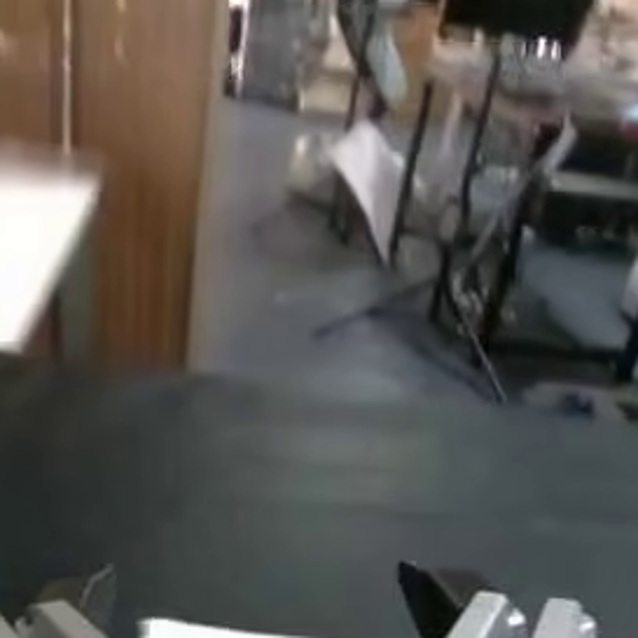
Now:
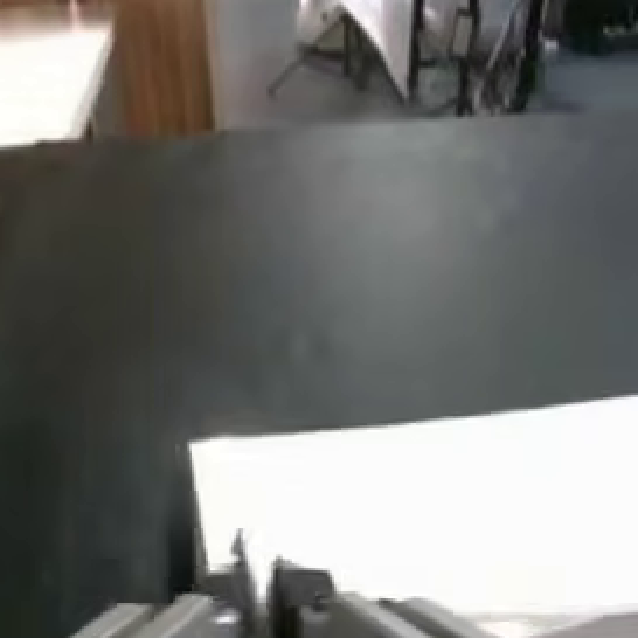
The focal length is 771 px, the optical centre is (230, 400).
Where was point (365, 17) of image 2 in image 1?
[357, 183]
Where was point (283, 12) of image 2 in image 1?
[279, 156]
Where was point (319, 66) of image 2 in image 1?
[305, 214]
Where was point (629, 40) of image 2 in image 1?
[600, 243]
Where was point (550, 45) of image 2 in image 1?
[528, 234]
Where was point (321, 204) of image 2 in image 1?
[308, 532]
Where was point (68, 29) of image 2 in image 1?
[55, 181]
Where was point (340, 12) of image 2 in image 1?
[333, 169]
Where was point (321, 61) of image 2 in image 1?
[308, 210]
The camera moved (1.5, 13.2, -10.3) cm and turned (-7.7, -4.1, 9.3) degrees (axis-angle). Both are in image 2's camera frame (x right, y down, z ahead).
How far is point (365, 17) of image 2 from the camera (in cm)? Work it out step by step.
In image 1: (357, 183)
Lens distortion: small
Without the rotation = (357, 183) rotated by (7.7, 4.1, -9.3) degrees = (374, 39)
Disparity in y = 39 - 17 = 22 px
Pixels from centre = 39 - 400 = -361 px
Depth = (focal length * move down - pixels from centre * move ahead) / disparity = (771 * 13.2 - (-361) * (-10.3)) / 22 = (10177.2 - 3718.3) / 22 = 6458.9 / 22 = 293.6 cm
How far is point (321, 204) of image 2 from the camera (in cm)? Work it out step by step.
In image 1: (308, 532)
Lens distortion: small
Without the rotation = (308, 532) rotated by (7.7, 4.1, -9.3) degrees = (375, 410)
Disparity in y = 410 - 204 = 206 px
Pixels from centre = 410 - 400 = 10 px
Depth = (focal length * move down - pixels from centre * move ahead) / disparity = (771 * 13.2 - 10 * (-10.3)) / 206 = (10177.2 - (-103)) / 206 = 10280.2 / 206 = 49.9 cm
